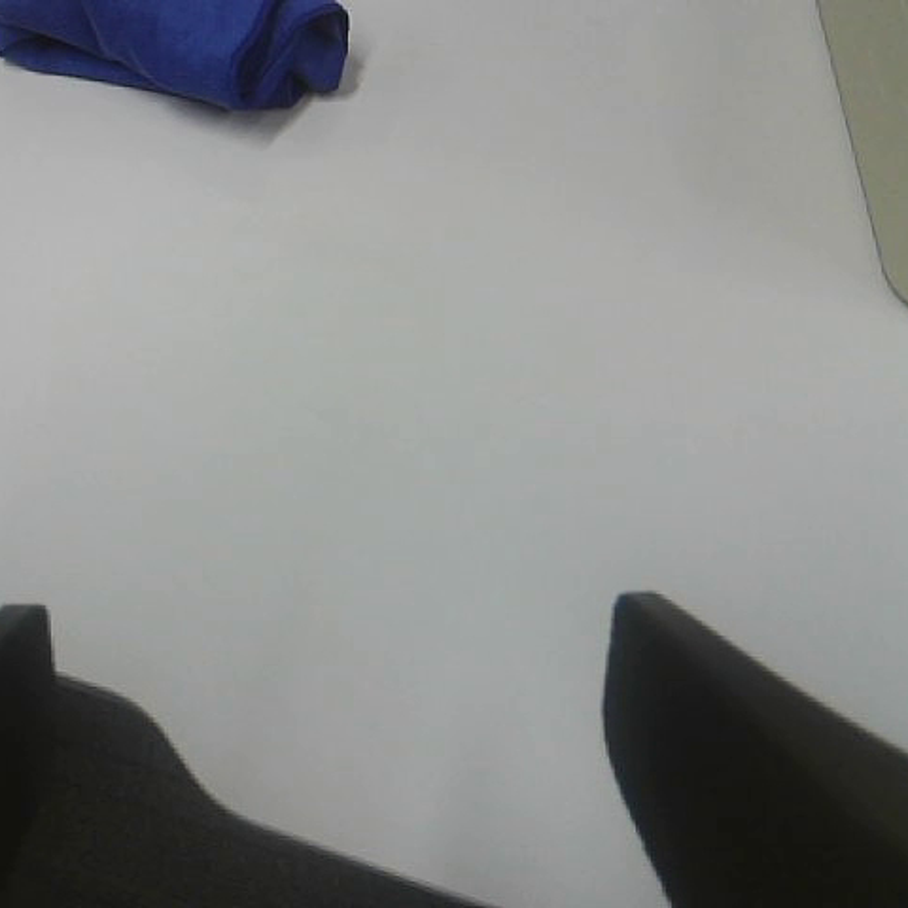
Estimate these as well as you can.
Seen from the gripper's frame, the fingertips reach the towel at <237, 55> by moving 0.030 m to the left, 0.073 m up and 0.327 m forward.
